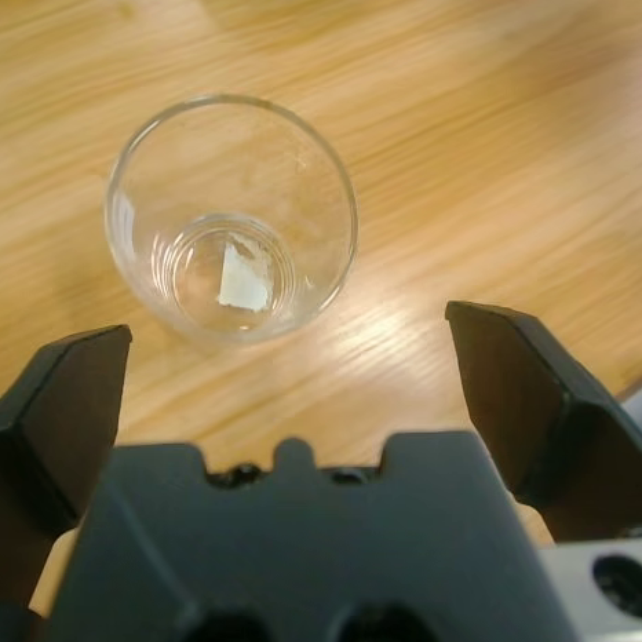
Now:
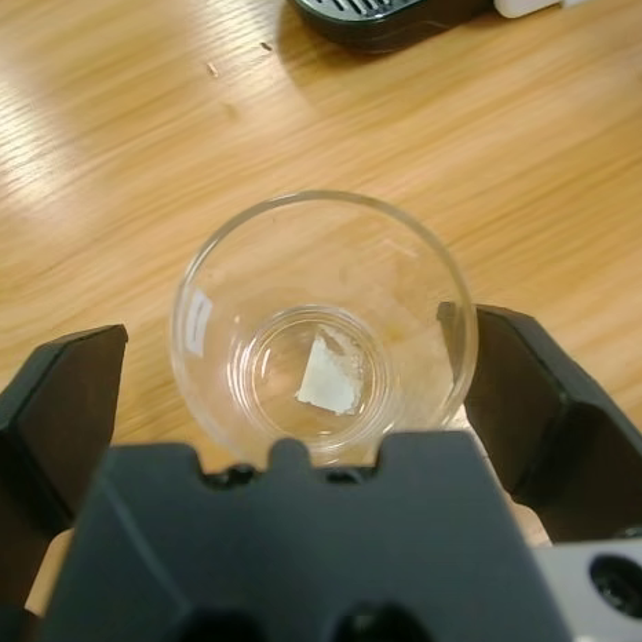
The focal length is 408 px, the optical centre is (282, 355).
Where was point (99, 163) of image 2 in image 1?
out of view
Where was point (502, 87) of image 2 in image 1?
[388, 27]
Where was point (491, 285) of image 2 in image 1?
[365, 215]
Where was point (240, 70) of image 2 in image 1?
out of view
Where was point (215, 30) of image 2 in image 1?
out of view
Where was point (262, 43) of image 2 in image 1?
out of view
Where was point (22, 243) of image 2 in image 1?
out of view
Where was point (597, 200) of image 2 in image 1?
[455, 146]
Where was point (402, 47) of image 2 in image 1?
out of view
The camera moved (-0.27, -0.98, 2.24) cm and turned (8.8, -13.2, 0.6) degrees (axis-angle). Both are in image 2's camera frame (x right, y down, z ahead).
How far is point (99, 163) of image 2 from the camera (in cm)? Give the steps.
Same point in image 1: out of view, so can't triangulate
Estimated depth ≈ 20.5 cm
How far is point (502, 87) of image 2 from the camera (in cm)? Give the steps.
Same point in image 1: (388, 27)
Lens distortion: small
With the camera's turn undone = (388, 27) rotated by (-8.8, 13.2, -0.6) degrees = (476, 96)
Shift in x = 476 - 502 = -26 px
Pixels from centre = 476 - 282 = 194 px
Depth = (focal length × move right - pixels from centre × move ahead) / shift = (408 × (-0.27) - 194 × 2.24) / (-26) = (-110.16 - 434.56) / (-26) = -544.72 / (-26) = 21.0 cm
